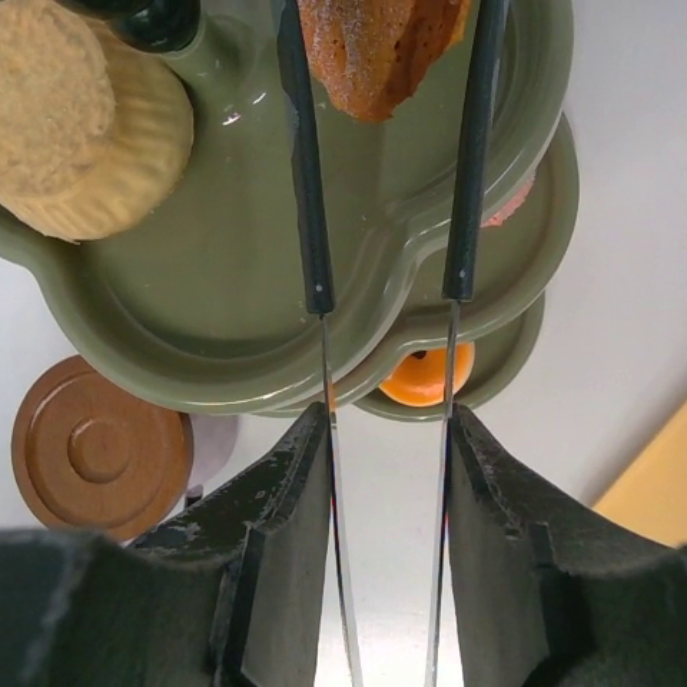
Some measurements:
**Which way along the image's horizontal axis does the sugar-crusted brown bun at (387,50) need to go to meet the round tan bun at (56,122)? Reply with left or right.**
Left

**If the round tan bun at (56,122) is your reference, is the olive-green three-tier scalloped stand at (215,315) up or down in this image?**
Down

**Is it true that advancing the gripper 4 cm would make its fingertips overshoot the round tan bun at (56,122)? Yes or no?**
No

**vertically in the picture, does the olive-green three-tier scalloped stand at (215,315) go down or up to reach the sugar-crusted brown bun at (387,50)?**
Up

**Answer right or left: where is the round tan bun at (56,122) relative to the olive-green three-tier scalloped stand at (215,315) in the photo?**
Left

